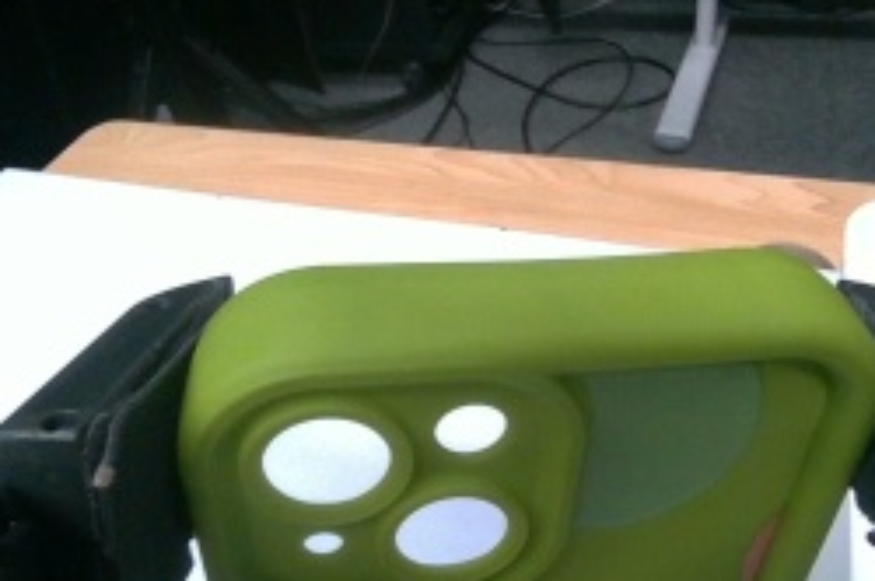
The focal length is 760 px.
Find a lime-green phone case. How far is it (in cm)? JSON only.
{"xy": [519, 453], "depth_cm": 7.7}
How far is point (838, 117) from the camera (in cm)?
148.6
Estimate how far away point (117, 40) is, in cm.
149.2
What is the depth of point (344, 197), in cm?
51.4
